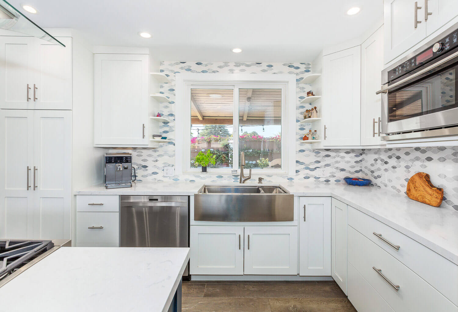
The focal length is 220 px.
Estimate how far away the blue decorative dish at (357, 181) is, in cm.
242.8
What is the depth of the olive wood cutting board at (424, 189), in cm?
169.2
